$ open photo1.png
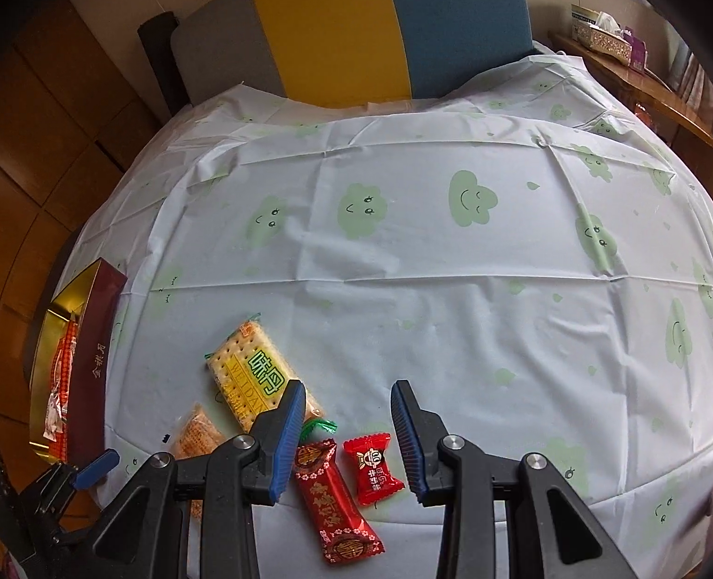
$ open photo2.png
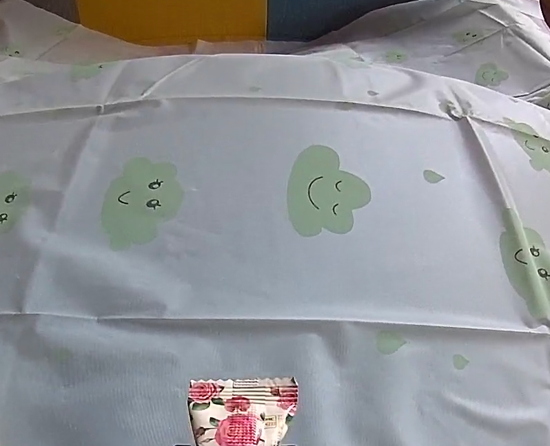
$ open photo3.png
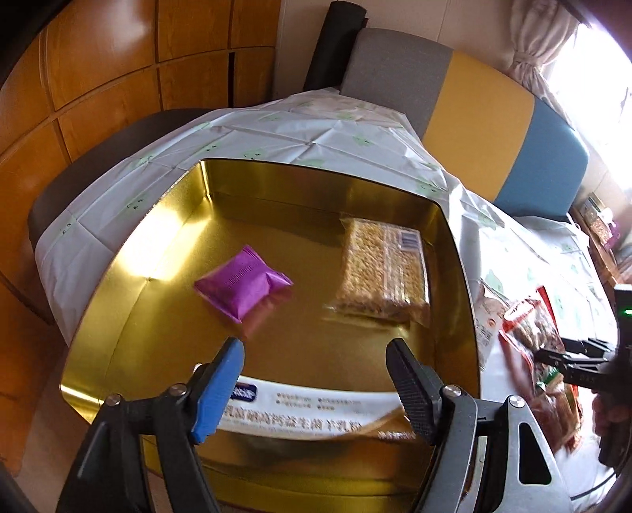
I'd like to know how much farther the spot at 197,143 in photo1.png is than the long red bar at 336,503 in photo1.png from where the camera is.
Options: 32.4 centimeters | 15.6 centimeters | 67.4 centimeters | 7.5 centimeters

32.4 centimeters

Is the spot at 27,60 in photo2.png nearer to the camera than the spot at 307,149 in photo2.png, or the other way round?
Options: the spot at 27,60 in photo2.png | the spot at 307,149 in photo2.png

the spot at 307,149 in photo2.png

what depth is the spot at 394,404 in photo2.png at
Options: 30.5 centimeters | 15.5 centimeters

15.5 centimeters

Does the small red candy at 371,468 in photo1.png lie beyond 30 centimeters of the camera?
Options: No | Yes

No

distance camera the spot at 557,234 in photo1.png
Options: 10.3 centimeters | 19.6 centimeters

19.6 centimeters

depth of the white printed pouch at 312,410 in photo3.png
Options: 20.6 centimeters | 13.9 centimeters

13.9 centimeters

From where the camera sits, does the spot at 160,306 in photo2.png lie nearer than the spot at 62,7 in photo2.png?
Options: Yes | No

Yes

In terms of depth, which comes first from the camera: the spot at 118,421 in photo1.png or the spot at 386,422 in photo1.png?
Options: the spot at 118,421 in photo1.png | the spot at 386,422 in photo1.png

the spot at 386,422 in photo1.png

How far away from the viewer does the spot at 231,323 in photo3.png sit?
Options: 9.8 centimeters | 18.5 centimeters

18.5 centimeters

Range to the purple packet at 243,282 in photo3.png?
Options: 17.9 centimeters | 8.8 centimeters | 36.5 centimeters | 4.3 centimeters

17.9 centimeters

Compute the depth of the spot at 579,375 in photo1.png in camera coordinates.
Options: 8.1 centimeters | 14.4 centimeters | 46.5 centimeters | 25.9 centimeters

14.4 centimeters

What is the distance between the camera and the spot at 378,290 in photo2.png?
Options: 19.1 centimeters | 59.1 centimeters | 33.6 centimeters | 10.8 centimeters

19.1 centimeters

